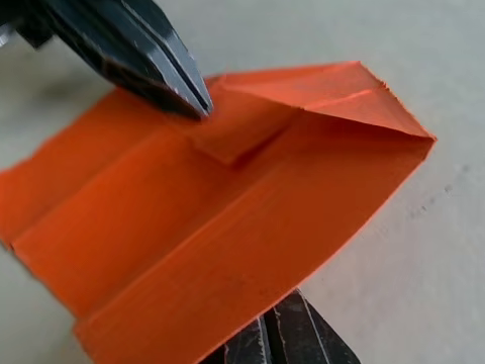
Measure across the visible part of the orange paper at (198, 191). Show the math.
Physical size ≈ 12.5 cm
Opposite edges: (55, 296), (366, 70)
Size in the image = sqrt((366 - 55)^2 + (296 - 70)^2) = 384 px
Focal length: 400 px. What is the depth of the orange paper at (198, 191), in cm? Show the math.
Distance = focal length * physical size / size in the image = 400 * 12.5 / 384 = 13.0 cm
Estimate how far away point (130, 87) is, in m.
0.155
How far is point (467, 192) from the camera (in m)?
0.115
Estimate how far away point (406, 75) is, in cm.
13.8
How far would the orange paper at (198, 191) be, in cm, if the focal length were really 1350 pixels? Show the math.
Distance = focal length * physical size / size in the image = 1350 * 12.5 / 384 = 43.9 cm
